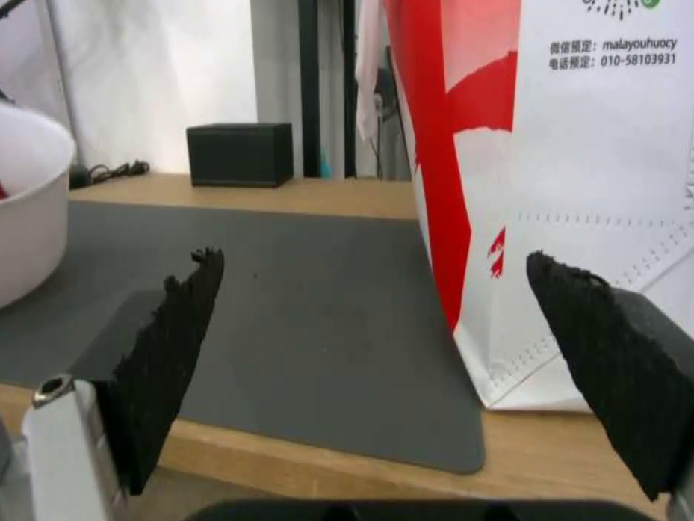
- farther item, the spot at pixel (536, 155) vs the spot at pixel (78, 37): The spot at pixel (78, 37)
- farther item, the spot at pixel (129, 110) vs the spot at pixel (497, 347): The spot at pixel (129, 110)
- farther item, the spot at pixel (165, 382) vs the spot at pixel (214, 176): The spot at pixel (214, 176)
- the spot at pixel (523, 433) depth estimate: 22.0 cm
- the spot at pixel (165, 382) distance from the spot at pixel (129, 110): 104.4 cm
